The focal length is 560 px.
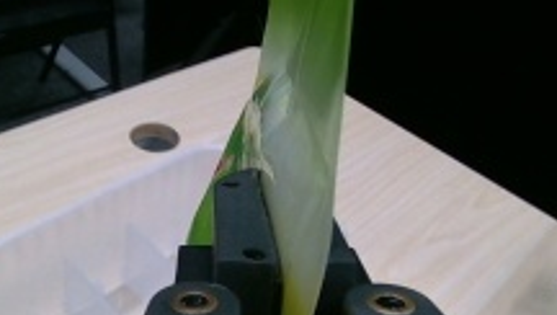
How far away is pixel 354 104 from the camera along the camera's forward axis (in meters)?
0.680

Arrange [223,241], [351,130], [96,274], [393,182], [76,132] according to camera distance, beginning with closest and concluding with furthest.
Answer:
[223,241], [96,274], [76,132], [393,182], [351,130]

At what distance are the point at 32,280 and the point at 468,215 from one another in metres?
0.406

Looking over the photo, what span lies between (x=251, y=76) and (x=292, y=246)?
2.005 feet

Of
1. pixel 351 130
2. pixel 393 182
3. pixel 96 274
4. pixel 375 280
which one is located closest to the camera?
pixel 96 274

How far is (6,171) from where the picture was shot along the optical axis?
473mm

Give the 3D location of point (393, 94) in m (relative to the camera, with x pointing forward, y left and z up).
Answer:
(1.200, -0.232, 0.127)

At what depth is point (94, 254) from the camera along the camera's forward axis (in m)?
0.362

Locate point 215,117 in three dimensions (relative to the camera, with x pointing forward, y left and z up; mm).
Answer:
(603, 69, 42)

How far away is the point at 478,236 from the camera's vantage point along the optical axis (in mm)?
539

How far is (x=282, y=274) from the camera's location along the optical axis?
0.087 m

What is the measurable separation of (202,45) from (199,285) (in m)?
1.523

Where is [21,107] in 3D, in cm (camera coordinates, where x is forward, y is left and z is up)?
(156.9, 74.0, 14.7)

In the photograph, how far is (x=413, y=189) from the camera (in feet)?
1.883

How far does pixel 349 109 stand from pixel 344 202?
0.545ft

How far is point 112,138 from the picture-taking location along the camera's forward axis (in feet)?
1.774

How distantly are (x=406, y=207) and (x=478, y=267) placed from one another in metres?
0.084

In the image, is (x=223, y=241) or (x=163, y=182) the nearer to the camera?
(x=223, y=241)

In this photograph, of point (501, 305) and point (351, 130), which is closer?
point (501, 305)

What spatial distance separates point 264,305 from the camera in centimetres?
8.4

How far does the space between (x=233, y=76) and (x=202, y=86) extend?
0.048 m

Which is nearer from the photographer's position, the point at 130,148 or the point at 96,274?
the point at 96,274

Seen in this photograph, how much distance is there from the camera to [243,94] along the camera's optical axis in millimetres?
652
